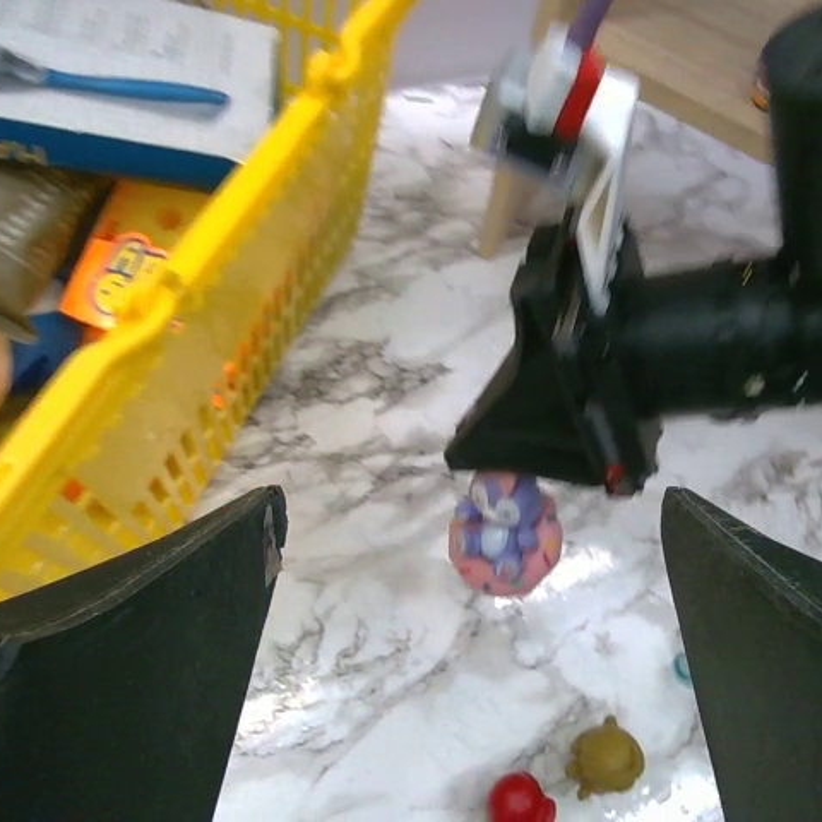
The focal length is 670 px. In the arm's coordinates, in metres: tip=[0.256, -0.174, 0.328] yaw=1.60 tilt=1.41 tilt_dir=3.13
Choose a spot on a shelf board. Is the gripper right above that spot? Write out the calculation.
Shelf board: pixel (690, 50)
Spot straight below the gripper: (389, 700)
Offset right in the image ≈ 0.154 m
Offset up in the image ≈ 0.367 m
Image right, in the arm's axes = (cos(yaw), sin(yaw)) = (cos(1.60), sin(1.60)) = (-0.029, 1.000)
Image up, in the arm's axes = (-sin(yaw), cos(yaw)) = (-1.000, -0.029)
Move = offset right × image right + offset up × image up = 0.154 × (-0.029, 1.000) + 0.367 × (-1.000, -0.029) = (-0.371, 0.143) m
Goal = tip + move = (0.256, -0.174) + (-0.371, 0.143) = (-0.115, -0.031) m
Distance to move = √((-0.371)² + 0.143²) = 0.398 m
Lined up (within 0.02 m)? 0.398 ≥ 0.02, so no
